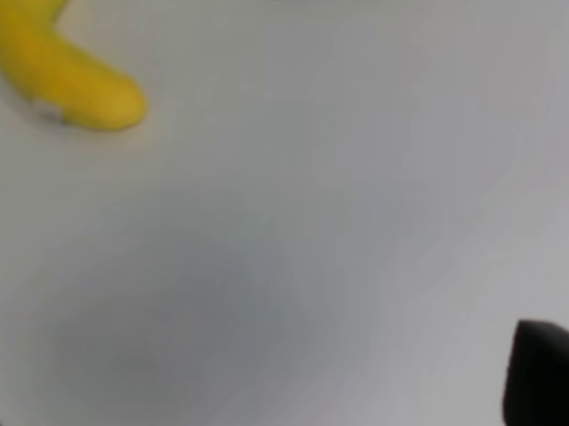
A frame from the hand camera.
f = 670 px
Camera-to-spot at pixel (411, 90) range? Around 409 mm.
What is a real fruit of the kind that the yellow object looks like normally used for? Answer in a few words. eating as food
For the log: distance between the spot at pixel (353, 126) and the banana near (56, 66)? They're about 176 mm apart.
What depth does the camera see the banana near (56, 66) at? Around 394 mm.
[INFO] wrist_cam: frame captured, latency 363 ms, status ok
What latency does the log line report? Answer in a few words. 363 ms
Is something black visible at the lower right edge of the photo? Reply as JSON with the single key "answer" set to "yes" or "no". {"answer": "yes"}
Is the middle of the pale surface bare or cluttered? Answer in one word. bare
